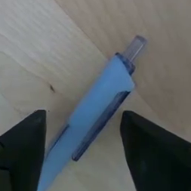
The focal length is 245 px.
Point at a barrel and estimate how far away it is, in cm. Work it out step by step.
Pixel: (82, 130)
Endpoints: (68, 121), (92, 140)
Apparent span = √((92 − 68)² + (140 − 121)²) = 31 px
Physical span ≈ 1.4 cm
Distance = focal length × physical span ÷ apparent span = 245 × 1.4 ÷ 31 = 11.1 cm
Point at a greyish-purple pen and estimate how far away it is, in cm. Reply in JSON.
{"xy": [109, 86], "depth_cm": 9.8}
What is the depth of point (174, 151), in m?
0.068
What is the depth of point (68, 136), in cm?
10.7
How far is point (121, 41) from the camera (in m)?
0.101
